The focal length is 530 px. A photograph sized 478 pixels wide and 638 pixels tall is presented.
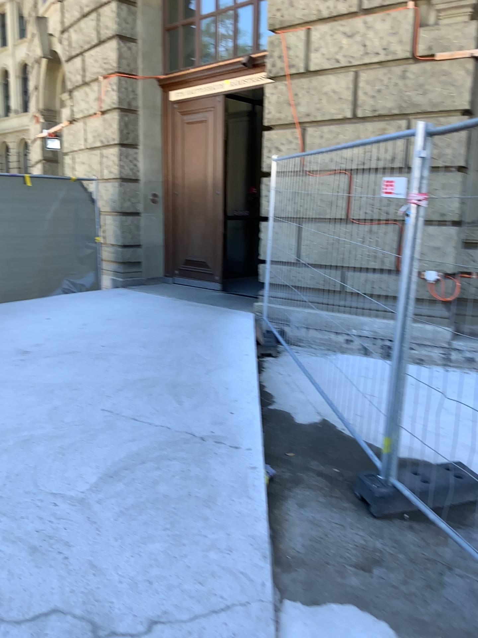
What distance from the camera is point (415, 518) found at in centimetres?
280

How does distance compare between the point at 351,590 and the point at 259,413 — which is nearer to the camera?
the point at 351,590

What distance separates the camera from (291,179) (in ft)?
15.5

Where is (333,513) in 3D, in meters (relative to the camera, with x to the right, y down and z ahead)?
(0.50, 1.04, 2.83)

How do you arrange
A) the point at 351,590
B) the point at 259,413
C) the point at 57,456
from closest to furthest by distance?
the point at 351,590 < the point at 57,456 < the point at 259,413

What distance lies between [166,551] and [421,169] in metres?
2.13

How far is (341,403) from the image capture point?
4.39m

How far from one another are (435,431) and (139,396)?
2.16 metres

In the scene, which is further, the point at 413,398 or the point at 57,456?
the point at 413,398

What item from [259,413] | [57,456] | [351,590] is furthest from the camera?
[259,413]

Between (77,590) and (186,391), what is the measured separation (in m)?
2.12

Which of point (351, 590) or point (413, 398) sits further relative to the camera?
point (413, 398)

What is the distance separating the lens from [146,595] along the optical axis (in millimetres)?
2088

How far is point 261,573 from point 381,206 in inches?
76.7

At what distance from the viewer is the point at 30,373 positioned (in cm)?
442

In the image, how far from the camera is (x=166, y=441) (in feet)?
11.0

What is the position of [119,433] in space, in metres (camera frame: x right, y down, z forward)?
(-0.77, 0.75, 3.41)

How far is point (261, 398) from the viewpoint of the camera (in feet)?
14.9

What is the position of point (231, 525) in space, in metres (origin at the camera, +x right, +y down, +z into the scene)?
(-0.04, 0.99, 2.54)

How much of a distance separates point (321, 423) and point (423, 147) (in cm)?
219

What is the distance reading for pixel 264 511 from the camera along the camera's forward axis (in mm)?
2693

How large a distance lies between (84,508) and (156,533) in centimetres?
41

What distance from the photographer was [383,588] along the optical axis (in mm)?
2270
